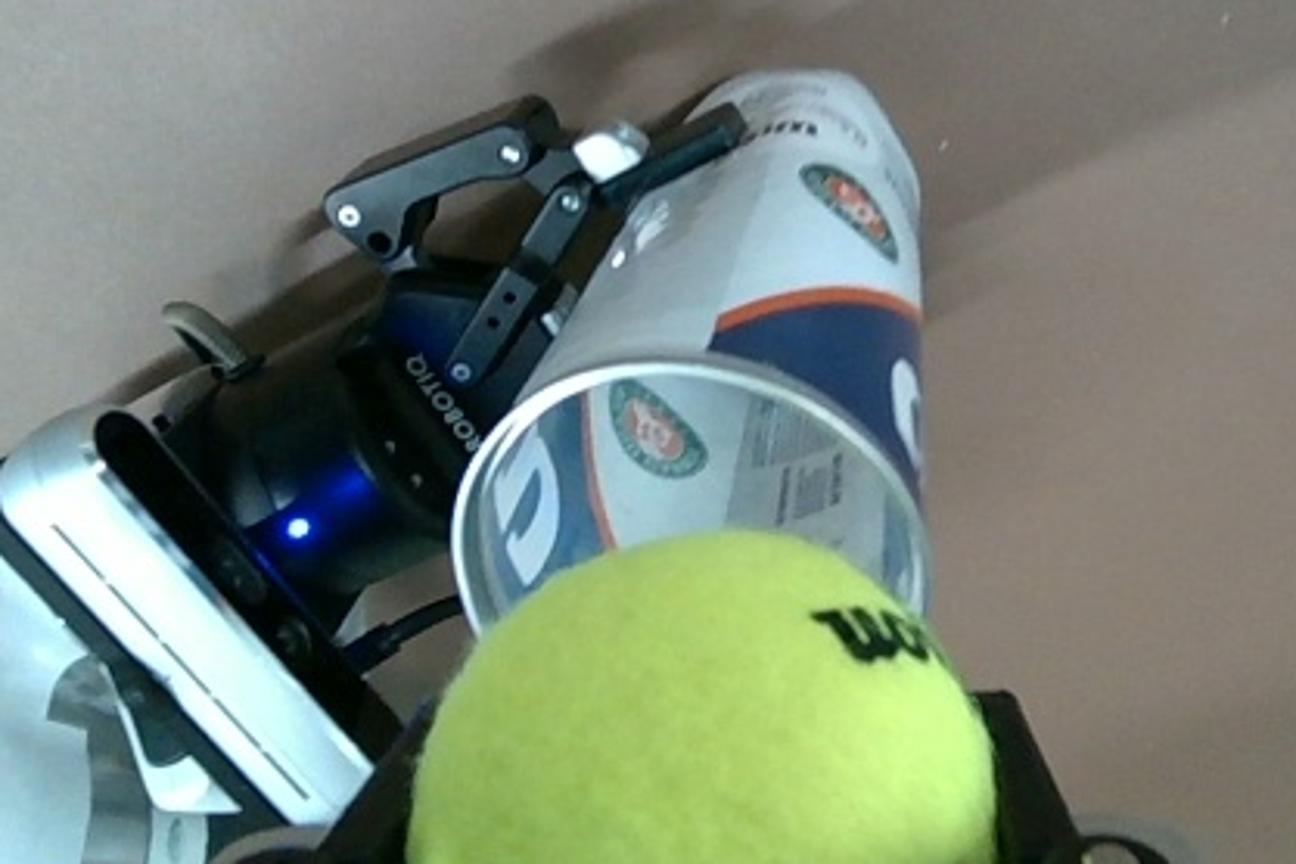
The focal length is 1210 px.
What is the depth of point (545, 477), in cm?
21.2
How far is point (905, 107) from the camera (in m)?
0.364
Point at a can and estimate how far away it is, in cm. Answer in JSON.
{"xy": [644, 449], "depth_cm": 21.7}
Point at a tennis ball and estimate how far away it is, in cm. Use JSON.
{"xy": [707, 778], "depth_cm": 10.8}
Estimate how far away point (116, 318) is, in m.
0.410
